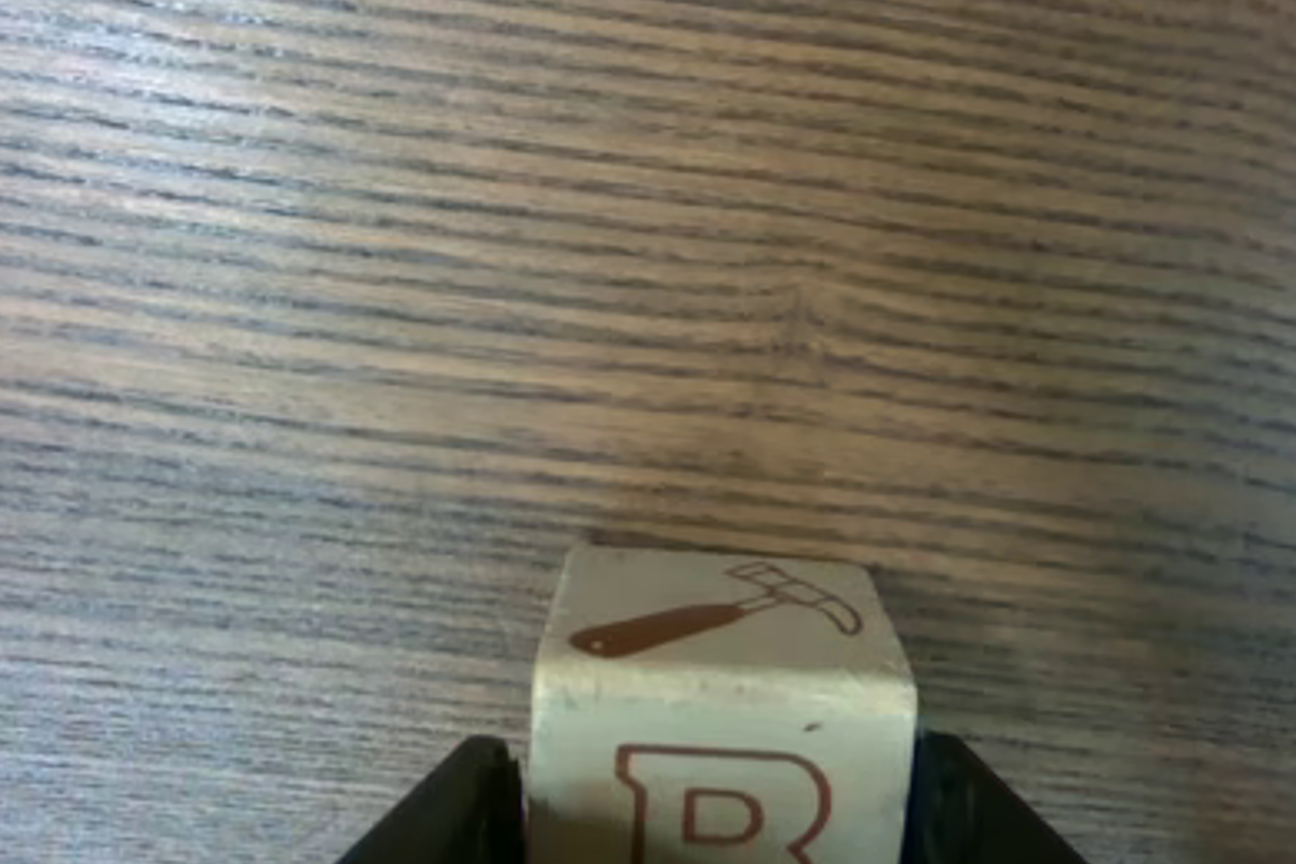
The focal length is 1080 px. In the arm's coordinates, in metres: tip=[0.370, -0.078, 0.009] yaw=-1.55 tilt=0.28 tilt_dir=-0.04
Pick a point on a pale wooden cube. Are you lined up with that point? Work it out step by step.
Pale wooden cube: pixel (722, 672)
Where the gripper would land: (709, 793)
Error right in the image ≈ 0.000 m
Error up in the image ≈ 0.014 m
Image right, in the arm's axes = (cos(yaw), sin(yaw)) = (cos(-1.55), sin(-1.55)) = (0.021, -1.000)
Image up, in the arm's axes = (-sin(yaw), cos(yaw)) = (1.000, 0.021)
Move = error right · image right + error up · image up = 0.000 · (0.021, -1.000) + 0.014 · (1.000, 0.021) = (0.014, 0.000) m
Goal = tip + move = (0.370, -0.078) + (0.014, 0.000) = (0.384, -0.078) m
Length of the move = √(0.014² + 0.000²) = 0.014 m
Lined up (within 0.02 m)? 0.014 < 0.02, so yes
